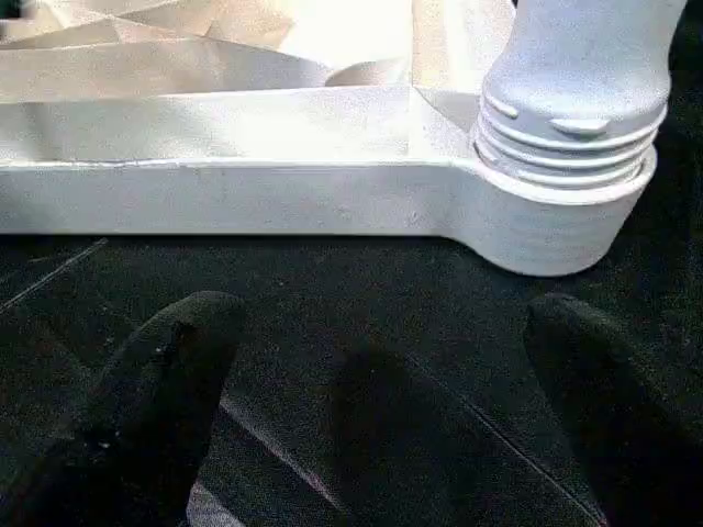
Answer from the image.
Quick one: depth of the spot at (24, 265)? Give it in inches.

Estimated at 7.8 in.

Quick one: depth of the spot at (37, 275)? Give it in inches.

Estimated at 7.6 in.

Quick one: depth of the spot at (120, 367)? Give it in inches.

Estimated at 2.7 in.

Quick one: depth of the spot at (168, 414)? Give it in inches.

Estimated at 2.8 in.

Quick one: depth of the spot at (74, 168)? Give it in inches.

Estimated at 7.1 in.

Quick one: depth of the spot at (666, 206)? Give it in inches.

Estimated at 7.2 in.

